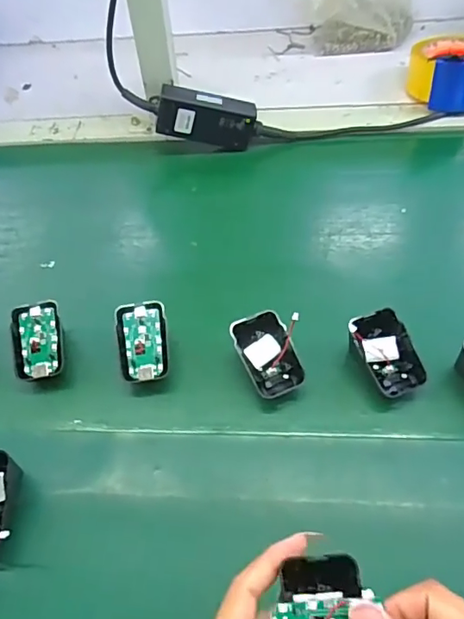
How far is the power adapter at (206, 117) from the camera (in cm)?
61.0
